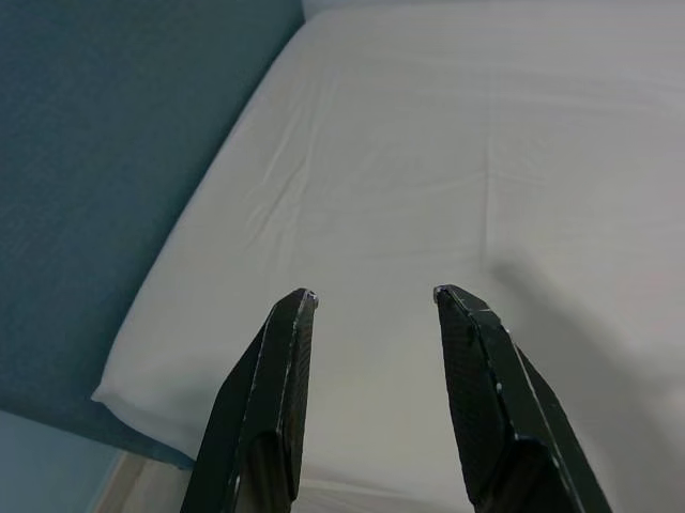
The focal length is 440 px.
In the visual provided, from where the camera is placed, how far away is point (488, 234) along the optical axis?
48.1cm

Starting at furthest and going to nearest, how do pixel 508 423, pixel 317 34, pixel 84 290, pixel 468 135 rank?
pixel 317 34, pixel 468 135, pixel 84 290, pixel 508 423

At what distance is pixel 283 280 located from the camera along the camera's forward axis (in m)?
0.51

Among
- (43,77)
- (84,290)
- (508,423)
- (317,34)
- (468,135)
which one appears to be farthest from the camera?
(317,34)

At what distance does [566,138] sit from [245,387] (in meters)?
0.59

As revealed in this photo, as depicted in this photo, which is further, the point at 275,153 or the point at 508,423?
the point at 275,153

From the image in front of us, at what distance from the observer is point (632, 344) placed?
37.8cm

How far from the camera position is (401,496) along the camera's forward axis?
356 millimetres

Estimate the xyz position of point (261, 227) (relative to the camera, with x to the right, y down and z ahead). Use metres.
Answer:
(-0.106, -0.039, 0.561)

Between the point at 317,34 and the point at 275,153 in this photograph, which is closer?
the point at 275,153

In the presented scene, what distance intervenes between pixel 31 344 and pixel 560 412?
0.51 meters

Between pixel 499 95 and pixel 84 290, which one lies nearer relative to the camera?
pixel 84 290

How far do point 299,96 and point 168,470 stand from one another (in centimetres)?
73.7

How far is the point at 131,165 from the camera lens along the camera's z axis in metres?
0.51

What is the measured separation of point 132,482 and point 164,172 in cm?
61.5

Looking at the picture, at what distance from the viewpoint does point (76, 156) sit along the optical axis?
0.44 m

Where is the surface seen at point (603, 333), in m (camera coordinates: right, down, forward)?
(0.233, 0.069, 0.389)

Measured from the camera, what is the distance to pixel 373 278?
1.575 feet

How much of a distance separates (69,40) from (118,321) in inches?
12.27

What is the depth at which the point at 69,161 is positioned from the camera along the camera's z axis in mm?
432

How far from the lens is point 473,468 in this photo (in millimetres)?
79

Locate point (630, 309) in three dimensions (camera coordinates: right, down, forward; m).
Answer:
(0.263, 0.048, 0.396)

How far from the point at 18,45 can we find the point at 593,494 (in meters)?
0.49
